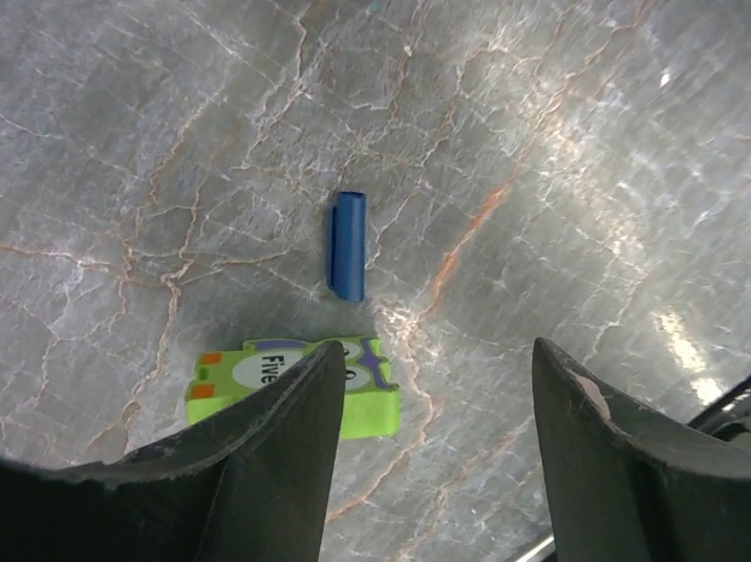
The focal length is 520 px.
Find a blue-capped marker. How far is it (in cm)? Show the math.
Pixel: (344, 256)
Edges: (345, 192), (345, 299)
Size in pixels = 299 - 192 = 107 px
True size ≈ 4.2 cm
Depth = focal length × true size / size in pixels = 520 × 4.2 / 107 = 20.4 cm
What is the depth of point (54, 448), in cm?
20.8
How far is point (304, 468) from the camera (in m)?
0.101
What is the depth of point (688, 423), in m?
0.275
